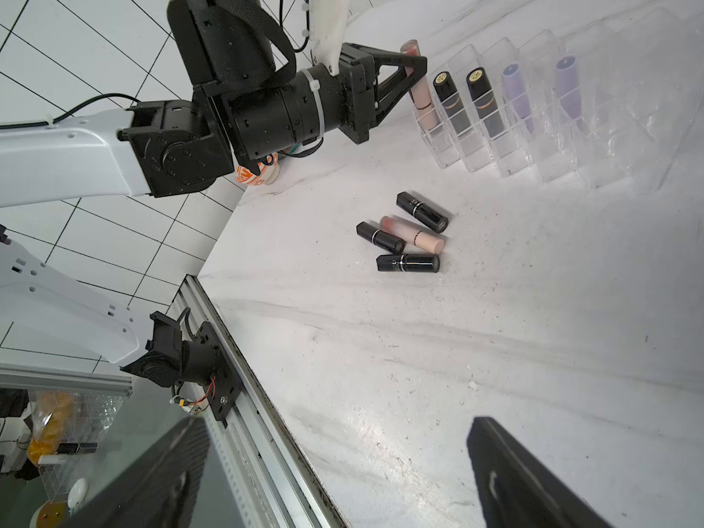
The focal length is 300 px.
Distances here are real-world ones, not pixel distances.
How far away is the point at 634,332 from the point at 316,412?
324mm

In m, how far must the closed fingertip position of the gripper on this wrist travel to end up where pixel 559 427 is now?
0.232

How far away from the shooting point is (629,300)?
24.5 centimetres

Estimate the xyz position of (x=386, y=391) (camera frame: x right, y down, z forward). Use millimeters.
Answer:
(38, 133, 333)

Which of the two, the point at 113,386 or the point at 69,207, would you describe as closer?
the point at 69,207

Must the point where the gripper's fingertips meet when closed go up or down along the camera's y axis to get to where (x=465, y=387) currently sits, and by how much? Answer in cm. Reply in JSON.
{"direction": "down", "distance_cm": 6.0}

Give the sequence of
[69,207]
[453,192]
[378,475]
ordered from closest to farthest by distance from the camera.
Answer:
1. [378,475]
2. [453,192]
3. [69,207]

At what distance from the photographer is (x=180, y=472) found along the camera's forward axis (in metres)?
0.076

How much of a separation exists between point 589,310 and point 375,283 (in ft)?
0.709

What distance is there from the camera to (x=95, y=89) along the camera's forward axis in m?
0.527

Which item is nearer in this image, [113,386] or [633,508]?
[633,508]

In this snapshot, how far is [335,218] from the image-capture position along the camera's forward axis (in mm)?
488

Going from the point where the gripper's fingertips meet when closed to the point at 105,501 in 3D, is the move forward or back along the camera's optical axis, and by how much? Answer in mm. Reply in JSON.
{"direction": "back", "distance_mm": 37}

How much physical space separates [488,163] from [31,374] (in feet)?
3.014

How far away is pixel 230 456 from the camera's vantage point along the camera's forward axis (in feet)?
1.429

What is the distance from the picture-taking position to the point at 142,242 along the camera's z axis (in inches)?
26.27

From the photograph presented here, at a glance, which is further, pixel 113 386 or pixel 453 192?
pixel 113 386

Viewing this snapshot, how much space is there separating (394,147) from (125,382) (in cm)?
81.6

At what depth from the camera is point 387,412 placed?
0.324 meters

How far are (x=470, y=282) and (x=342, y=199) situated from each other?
25.3 cm

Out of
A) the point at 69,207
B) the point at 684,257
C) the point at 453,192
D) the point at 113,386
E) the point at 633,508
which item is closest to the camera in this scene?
the point at 633,508

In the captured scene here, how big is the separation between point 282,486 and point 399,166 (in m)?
0.434

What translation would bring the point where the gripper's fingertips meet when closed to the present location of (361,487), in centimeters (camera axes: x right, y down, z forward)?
(1.3, 16.8, 21.6)

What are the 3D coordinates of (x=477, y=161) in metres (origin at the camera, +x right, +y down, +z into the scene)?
(0.151, -0.116, 0.367)

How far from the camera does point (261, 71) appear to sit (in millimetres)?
233

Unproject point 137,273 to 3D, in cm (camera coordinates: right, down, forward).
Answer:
(-51.5, 2.0, 68.4)

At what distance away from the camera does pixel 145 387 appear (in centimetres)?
66.5
